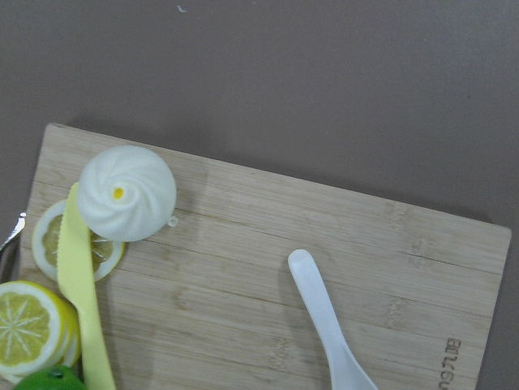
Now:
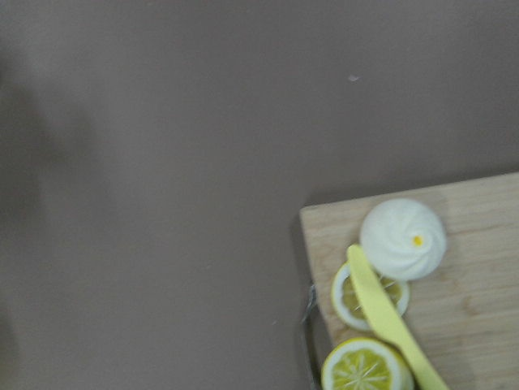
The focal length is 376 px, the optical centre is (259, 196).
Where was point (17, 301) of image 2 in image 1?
out of view
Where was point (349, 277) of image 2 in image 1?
[61, 215]
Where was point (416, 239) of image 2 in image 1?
[118, 191]
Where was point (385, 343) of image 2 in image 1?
[65, 301]
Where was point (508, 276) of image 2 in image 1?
[234, 284]
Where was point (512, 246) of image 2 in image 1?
[251, 255]
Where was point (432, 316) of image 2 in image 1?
[136, 293]
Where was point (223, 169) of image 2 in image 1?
out of view
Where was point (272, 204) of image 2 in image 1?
[27, 108]
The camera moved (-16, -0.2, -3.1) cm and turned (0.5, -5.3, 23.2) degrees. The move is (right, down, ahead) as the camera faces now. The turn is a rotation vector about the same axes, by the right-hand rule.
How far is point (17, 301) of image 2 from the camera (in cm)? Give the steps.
Match in image 1: out of view, so can't triangulate
Depth by eye ~ 31.4 cm
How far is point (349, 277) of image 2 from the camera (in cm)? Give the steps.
Match in image 1: (61, 215)
Lens distortion: small
Corrected for the turn = (61, 215) rotated by (-0.5, 5.3, -23.2) degrees = (125, 284)
Shift in x = 125 - 349 = -224 px
Pixels from centre = 125 - 259 = -134 px
Depth = (focal length * move right - pixels from centre * move ahead) / shift = (376 * (-16) - (-134) * (-3.1)) / (-224) = (-6016 - 415.4) / (-224) = -6431.4 / (-224) = 28.7 cm
